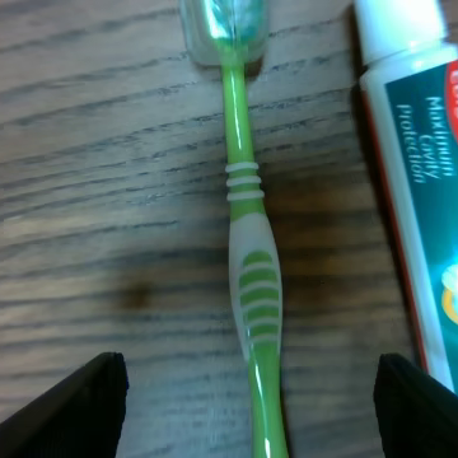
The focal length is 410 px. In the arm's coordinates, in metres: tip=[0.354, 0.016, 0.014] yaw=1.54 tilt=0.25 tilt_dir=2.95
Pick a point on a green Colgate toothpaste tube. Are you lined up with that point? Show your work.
Green Colgate toothpaste tube: pixel (414, 82)
Where the gripper would land: (242, 355)
Offset right in the picture: about 0.036 m
Offset up in the picture: about 0.066 m
Picture right, in the arm's axes = (cos(yaw), sin(yaw)) = (cos(1.54), sin(1.54)) = (0.031, 1.000)
Picture up, in the arm's axes = (-sin(yaw), cos(yaw)) = (-1.000, 0.031)
Move = offset right * picture right + offset up * picture up = 0.036 * (0.031, 1.000) + 0.066 * (-1.000, 0.031) = (-0.065, 0.038) m
Goal = tip + move = (0.354, 0.016) + (-0.065, 0.038) = (0.289, 0.054) m
Length of the move = sqrt((-0.065)^2 + 0.038^2) = 0.075 m
Lined up (within 0.02 m)? 0.075 >= 0.02, so no
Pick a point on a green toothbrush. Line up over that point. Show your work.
Green toothbrush: pixel (227, 23)
Where the gripper would land: (242, 355)
Offset right in the picture: about -0.003 m
Offset up in the picture: about 0.079 m
Picture right, in the arm's axes = (cos(yaw), sin(yaw)) = (cos(1.54), sin(1.54)) = (0.031, 1.000)
Picture up, in the arm's axes = (-sin(yaw), cos(yaw)) = (-1.000, 0.031)
Move = offset right * picture right + offset up * picture up = -0.003 * (0.031, 1.000) + 0.079 * (-1.000, 0.031) = (-0.079, -0.001) m
Goal = tip + move = (0.354, 0.016) + (-0.079, -0.001) = (0.275, 0.015) m
Length of the move = sqrt((-0.079)^2 + (-0.001)^2) = 0.079 m
Lined up before the move (within 0.02 m)? 0.079 >= 0.02, so no
